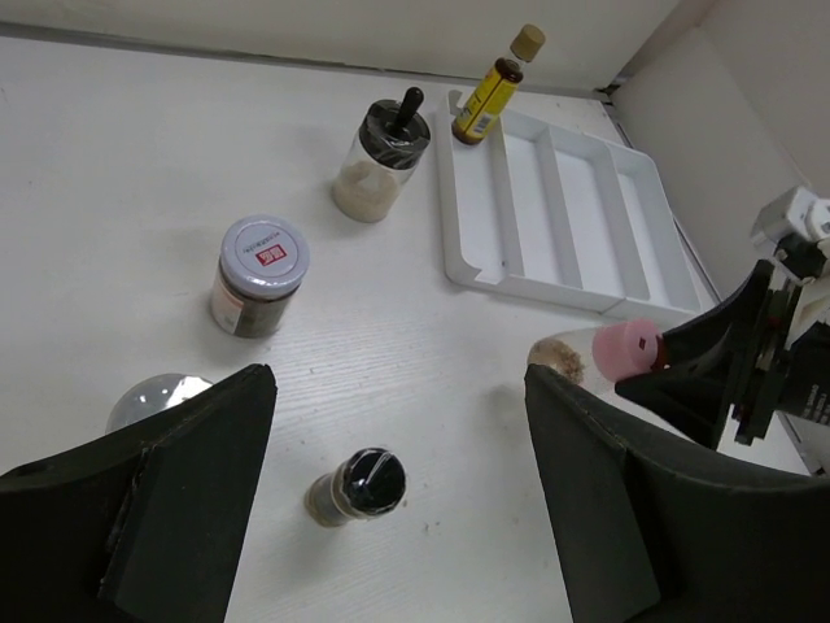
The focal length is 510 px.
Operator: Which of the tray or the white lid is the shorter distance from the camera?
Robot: the white lid
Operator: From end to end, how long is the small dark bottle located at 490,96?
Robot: 0.15 m
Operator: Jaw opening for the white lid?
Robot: 0.06 m
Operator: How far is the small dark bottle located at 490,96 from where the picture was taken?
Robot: 0.58 m
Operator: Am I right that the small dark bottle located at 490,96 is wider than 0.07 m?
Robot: no
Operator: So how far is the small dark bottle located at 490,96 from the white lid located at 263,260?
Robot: 0.37 m
